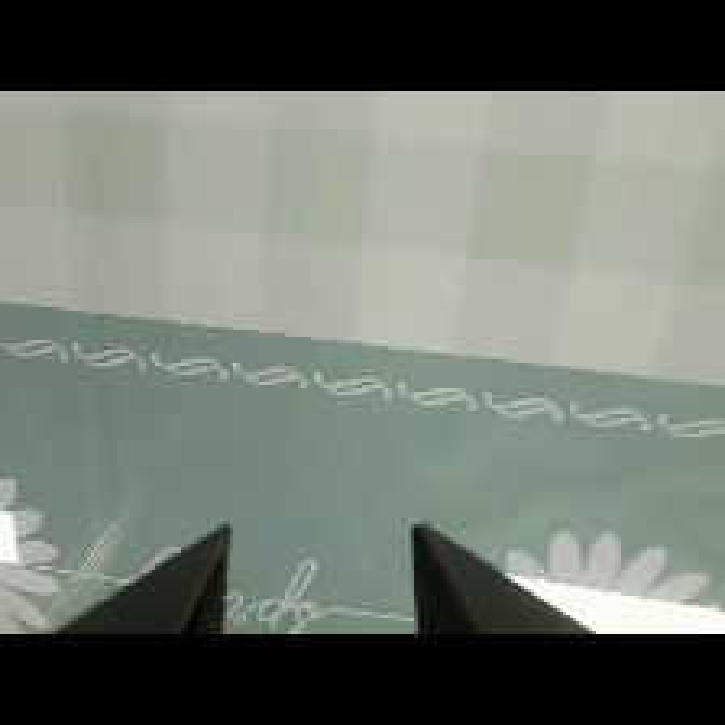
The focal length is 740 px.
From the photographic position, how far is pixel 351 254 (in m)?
0.295

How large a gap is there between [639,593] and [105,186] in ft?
0.963

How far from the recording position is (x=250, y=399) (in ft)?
1.064

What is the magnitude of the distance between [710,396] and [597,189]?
0.324 feet

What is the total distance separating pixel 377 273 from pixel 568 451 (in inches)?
4.46

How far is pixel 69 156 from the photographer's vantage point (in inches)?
11.50

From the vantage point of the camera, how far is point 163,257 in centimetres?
30.3

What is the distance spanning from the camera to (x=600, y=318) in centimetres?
29.5

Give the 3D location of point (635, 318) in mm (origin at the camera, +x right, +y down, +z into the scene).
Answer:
(127, -33, 294)

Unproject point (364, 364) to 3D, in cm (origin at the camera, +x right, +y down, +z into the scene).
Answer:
(2.1, -1.7, 31.3)

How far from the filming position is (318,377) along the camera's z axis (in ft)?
1.040

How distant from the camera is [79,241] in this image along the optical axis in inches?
11.98

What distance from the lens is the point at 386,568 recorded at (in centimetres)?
34.9

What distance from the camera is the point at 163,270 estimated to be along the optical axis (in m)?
0.305

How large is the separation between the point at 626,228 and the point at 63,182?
0.721ft

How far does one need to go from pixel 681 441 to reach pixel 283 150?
0.203 meters

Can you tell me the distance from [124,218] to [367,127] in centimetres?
10.2

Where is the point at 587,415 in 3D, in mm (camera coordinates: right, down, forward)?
(115, 5, 312)
